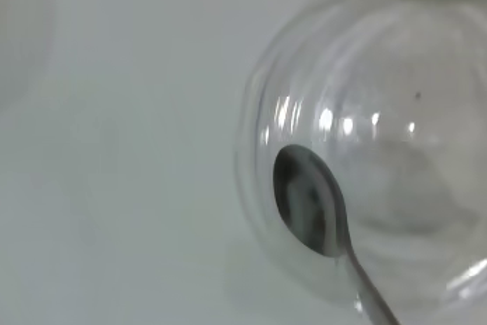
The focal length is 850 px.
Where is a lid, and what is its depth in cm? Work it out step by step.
Position in the image: (435, 108)
Opposite edges: (395, 305), (419, 4)
Apparent span = sqrt((419 - 395)^2 + (305 - 4)^2) = 302 px
Physical span: about 7.9 cm
Distance = focal length * physical span / apparent span = 850 * 7.9 / 302 = 22.2 cm
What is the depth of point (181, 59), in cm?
27.5
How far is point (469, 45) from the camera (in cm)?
20.9
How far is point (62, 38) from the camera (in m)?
0.314
